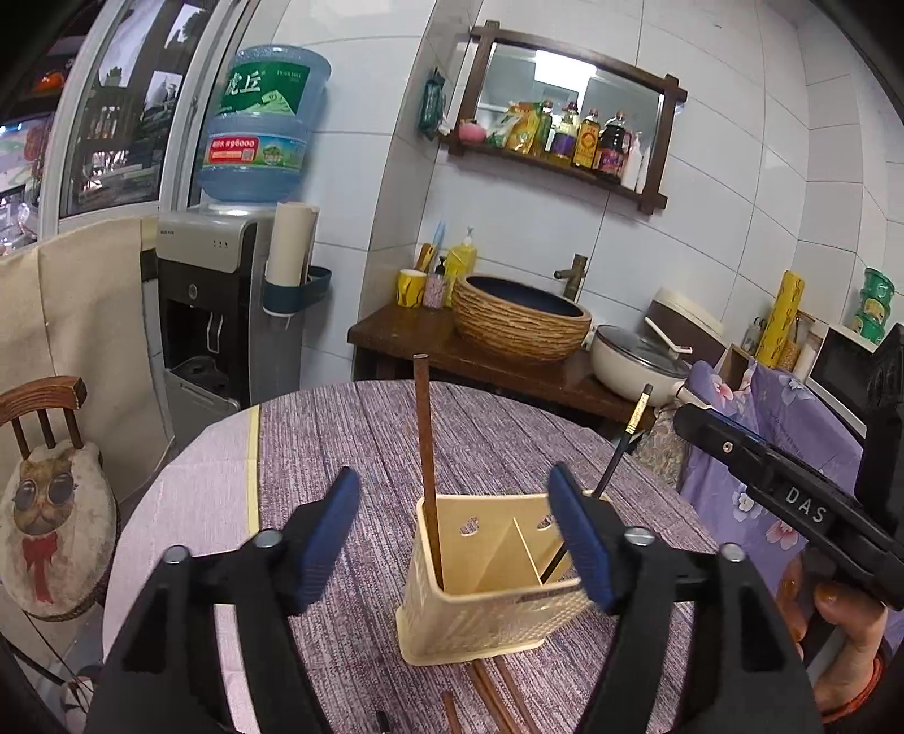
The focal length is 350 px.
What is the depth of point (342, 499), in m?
0.098
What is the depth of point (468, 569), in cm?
23.7
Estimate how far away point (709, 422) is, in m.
0.140
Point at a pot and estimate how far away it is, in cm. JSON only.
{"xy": [626, 360], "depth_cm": 73.0}
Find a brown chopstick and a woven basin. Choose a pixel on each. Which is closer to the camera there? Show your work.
Brown chopstick: pixel (500, 663), depth ≈ 22.2 cm
Woven basin: pixel (509, 317), depth ≈ 75.7 cm
Compare the depths: 22.2 < 75.7
Closer: brown chopstick
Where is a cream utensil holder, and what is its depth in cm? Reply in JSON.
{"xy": [494, 607], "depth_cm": 15.6}
